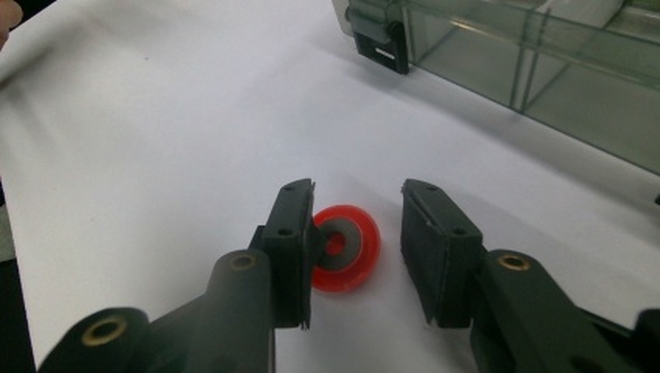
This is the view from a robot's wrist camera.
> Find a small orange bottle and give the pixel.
small orange bottle not visible
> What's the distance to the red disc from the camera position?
107 mm
